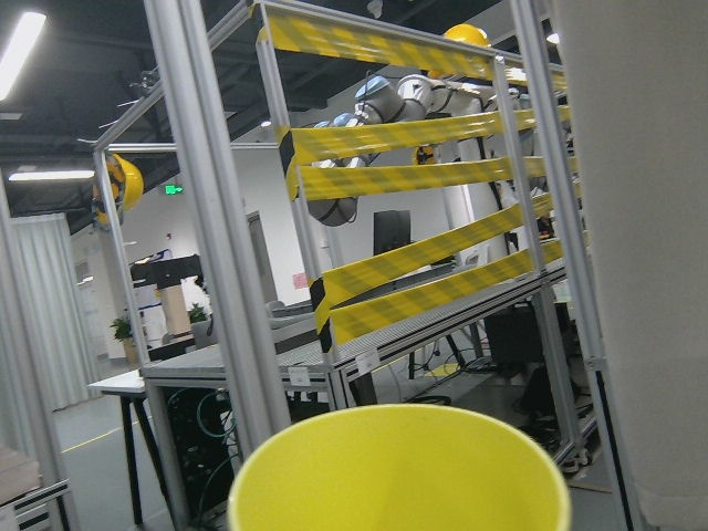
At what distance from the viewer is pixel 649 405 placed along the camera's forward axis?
28.63 inches

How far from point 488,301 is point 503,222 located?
398mm

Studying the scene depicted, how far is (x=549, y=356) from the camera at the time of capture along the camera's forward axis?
2.134 meters

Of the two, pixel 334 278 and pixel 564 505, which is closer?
pixel 564 505

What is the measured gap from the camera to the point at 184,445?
2171mm

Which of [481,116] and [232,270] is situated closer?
[232,270]

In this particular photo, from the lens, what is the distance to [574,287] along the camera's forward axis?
817 millimetres

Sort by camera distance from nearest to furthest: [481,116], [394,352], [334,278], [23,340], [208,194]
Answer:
[208,194], [23,340], [334,278], [394,352], [481,116]

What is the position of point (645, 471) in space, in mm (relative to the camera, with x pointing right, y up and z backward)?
(422, -296, -740)

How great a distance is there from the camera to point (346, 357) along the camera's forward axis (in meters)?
1.304

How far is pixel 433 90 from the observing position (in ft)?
6.415

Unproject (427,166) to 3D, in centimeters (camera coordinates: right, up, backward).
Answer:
(24.6, 33.9, -172.1)

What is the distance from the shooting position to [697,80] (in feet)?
2.192

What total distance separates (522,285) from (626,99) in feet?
4.360

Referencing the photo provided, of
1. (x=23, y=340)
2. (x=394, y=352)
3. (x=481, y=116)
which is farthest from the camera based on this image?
(x=481, y=116)

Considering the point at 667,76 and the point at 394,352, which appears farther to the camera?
the point at 394,352

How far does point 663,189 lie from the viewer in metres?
0.702

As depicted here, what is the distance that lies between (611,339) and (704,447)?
0.184 meters

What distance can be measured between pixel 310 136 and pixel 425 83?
2.490 ft

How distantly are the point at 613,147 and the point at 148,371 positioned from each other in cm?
185.9

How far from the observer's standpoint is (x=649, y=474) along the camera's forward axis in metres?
0.736

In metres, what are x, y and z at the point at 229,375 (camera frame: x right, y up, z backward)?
(-0.095, -0.083, -0.393)

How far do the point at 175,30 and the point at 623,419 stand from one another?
76.4 centimetres
